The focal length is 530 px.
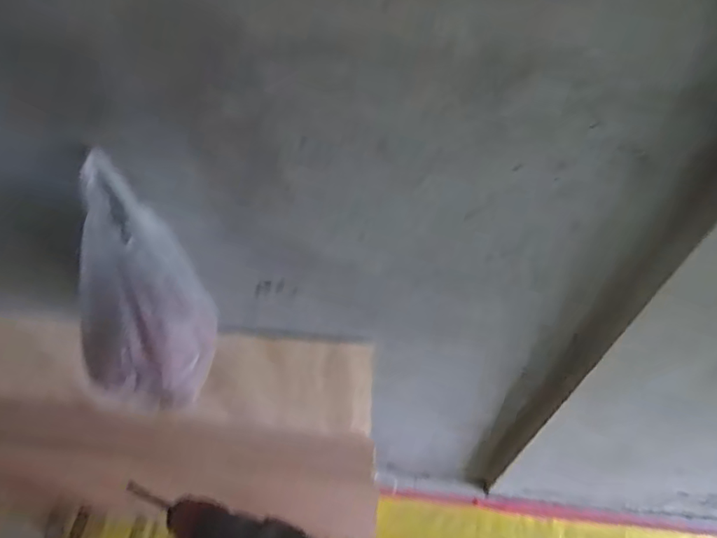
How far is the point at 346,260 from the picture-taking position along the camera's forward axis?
1032 mm

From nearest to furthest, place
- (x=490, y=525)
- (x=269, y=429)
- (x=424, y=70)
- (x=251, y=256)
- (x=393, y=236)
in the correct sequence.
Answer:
(x=424, y=70) → (x=393, y=236) → (x=251, y=256) → (x=269, y=429) → (x=490, y=525)

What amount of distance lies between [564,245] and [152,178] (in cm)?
69.7

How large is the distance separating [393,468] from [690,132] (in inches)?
71.43

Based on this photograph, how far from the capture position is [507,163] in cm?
78.2

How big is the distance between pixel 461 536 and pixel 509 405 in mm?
867

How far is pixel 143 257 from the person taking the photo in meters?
0.927

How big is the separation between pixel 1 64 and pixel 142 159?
2.609ft

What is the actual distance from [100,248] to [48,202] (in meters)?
0.827

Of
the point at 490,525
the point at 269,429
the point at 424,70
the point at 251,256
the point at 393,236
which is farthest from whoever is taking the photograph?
the point at 490,525

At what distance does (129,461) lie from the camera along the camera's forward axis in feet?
6.201

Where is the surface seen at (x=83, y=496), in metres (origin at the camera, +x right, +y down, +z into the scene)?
(-0.994, 0.822, 1.931)

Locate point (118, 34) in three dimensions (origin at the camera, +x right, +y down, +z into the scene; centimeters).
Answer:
(-31.2, -30.5, 69.4)

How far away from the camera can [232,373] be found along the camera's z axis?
172.8cm

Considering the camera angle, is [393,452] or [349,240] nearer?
[349,240]

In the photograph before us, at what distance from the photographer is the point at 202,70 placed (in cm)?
72.3

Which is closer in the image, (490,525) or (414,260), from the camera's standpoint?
(414,260)

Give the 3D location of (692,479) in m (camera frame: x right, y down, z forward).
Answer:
(1.068, 0.673, 1.707)

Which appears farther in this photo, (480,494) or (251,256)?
(480,494)

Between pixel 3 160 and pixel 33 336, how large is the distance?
560 mm

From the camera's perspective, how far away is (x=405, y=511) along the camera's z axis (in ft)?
6.738

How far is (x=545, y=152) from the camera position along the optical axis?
2.482 ft

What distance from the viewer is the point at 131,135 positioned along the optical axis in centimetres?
84.5
